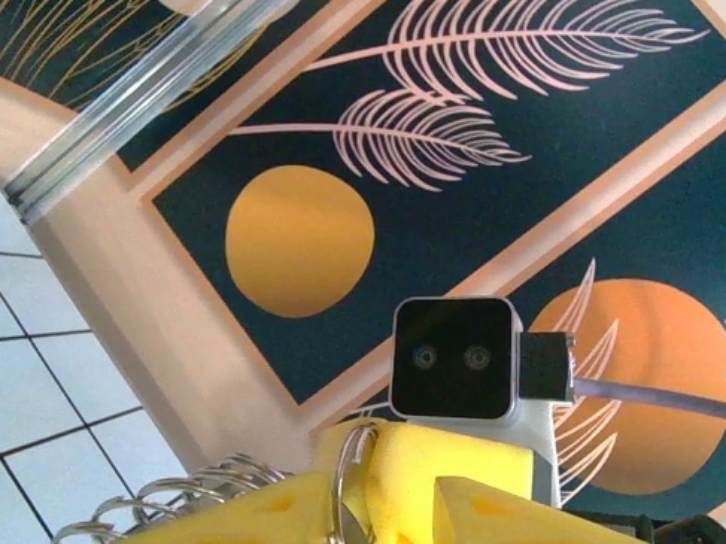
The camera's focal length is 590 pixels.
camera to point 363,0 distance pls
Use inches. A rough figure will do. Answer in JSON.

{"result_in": 27}

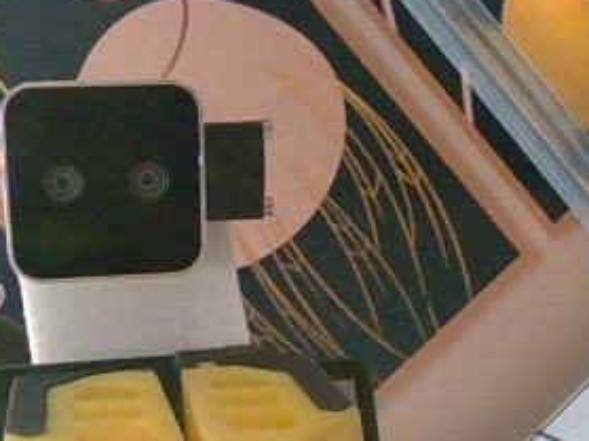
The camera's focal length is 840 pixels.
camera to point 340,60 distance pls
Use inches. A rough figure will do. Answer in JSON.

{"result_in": 31}

